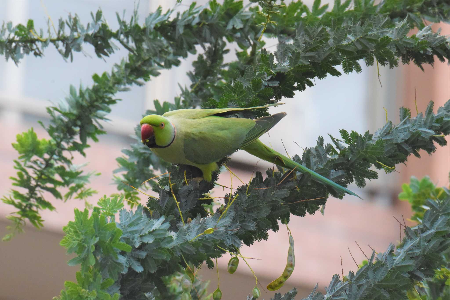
The real-world width of the green seed pod at (286, 269) is close to 1.3 cm.
The longest side of the thin twig at (175, 200) is approximately 7.3 cm.
From the lens, the green seed pod at (286, 269) is about 89.2 cm away.
